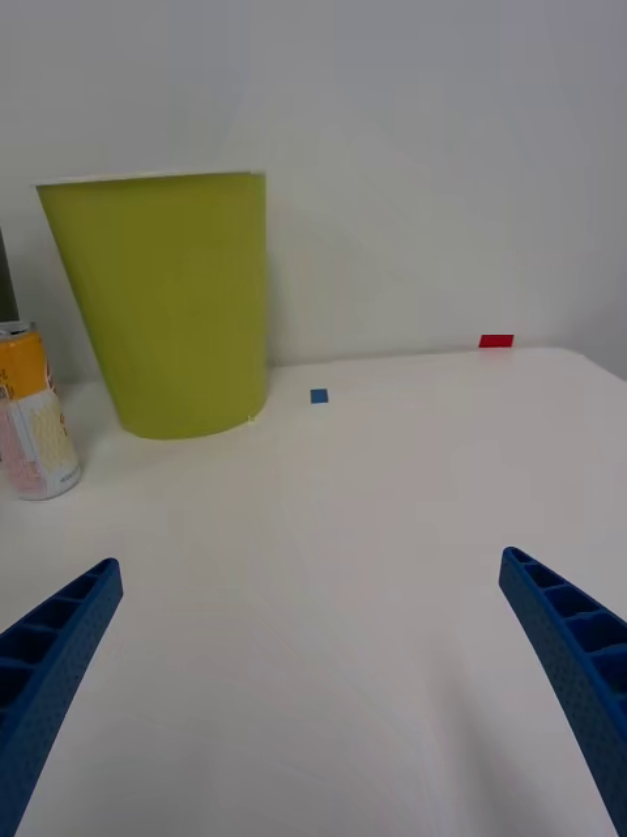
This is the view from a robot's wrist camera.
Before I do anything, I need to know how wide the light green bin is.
17.1 cm
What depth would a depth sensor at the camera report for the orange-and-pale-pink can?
38.2 cm
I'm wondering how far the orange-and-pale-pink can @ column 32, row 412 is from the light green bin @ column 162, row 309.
12.9 cm
